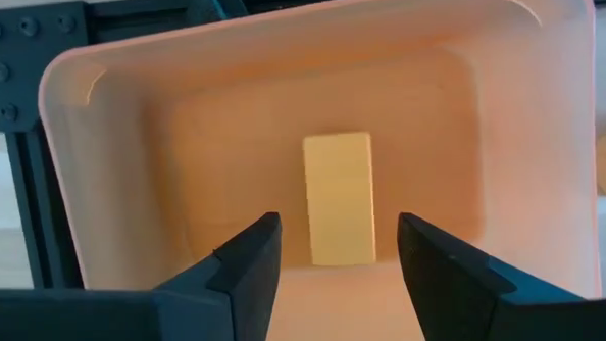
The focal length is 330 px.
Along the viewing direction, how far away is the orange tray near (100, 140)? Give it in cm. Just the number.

14.2

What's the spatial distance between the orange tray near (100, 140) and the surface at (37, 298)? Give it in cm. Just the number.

12.5

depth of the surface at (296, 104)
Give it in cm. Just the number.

17.6

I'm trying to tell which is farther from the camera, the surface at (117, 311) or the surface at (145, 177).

surface at (145, 177)

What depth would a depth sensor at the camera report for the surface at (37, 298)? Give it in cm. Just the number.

3.5

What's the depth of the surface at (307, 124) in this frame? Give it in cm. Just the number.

17.6

